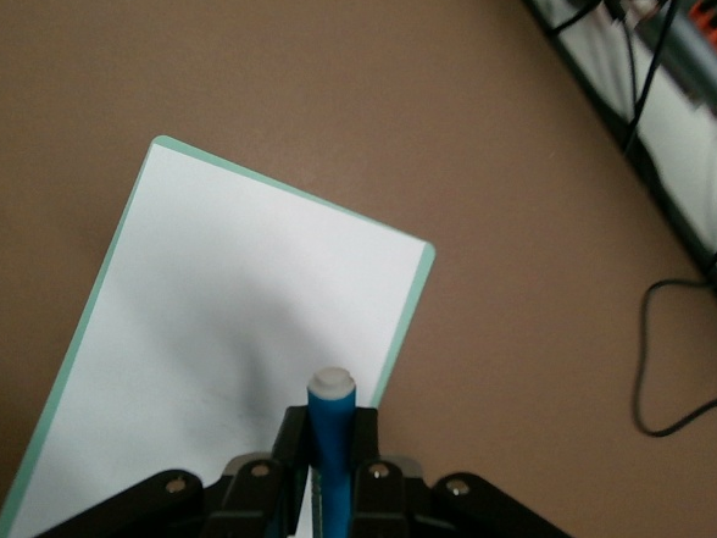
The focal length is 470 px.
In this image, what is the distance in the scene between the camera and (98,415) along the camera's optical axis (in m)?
0.332

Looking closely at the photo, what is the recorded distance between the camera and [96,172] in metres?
0.329

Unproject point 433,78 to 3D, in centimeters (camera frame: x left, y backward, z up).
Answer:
(-5.8, -36.2, 14.7)

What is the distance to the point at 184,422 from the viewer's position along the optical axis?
1.114 feet

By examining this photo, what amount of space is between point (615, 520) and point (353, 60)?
16.94 inches

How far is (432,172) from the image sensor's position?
1.192ft

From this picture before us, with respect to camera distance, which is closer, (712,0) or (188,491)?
(188,491)

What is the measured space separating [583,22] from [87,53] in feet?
1.260

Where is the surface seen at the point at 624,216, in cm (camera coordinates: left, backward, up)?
(-22.2, -38.8, 4.4)

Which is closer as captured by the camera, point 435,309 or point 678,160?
point 435,309

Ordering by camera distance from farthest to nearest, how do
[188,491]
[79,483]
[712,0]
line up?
[712,0], [79,483], [188,491]

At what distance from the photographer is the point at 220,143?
13.40 inches

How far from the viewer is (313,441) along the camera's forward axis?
15.2cm

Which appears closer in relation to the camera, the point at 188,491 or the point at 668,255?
the point at 188,491

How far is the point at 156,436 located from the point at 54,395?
75 mm

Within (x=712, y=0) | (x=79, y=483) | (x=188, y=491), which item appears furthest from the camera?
(x=712, y=0)

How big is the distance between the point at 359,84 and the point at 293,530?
30.8 cm

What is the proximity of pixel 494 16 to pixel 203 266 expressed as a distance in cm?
29.7

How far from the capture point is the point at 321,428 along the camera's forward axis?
14.8 centimetres

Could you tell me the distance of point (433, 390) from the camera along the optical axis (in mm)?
367

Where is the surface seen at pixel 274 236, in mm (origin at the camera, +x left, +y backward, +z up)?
(61, -346, 24)

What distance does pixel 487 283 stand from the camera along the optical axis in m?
0.371

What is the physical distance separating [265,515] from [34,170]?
32.6 cm
